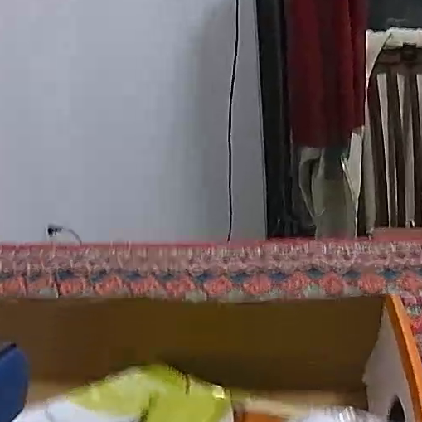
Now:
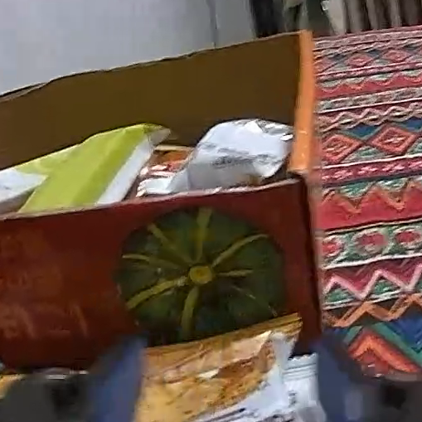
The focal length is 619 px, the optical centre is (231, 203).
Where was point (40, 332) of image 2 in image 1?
out of view
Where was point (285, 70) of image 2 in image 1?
[368, 330]
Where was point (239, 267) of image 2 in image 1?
out of view
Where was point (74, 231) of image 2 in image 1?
out of view
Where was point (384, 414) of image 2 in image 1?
on the gripper
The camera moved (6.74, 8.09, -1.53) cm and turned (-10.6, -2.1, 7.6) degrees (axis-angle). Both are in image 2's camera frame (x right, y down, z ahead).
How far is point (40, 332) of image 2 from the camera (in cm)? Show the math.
Match in image 1: out of view, so can't triangulate
Depth ≈ 22.3 cm
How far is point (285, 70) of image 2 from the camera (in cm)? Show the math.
Match in image 1: (368, 330)
Lens distortion: too large to triangulate
Depth ≈ 39.1 cm
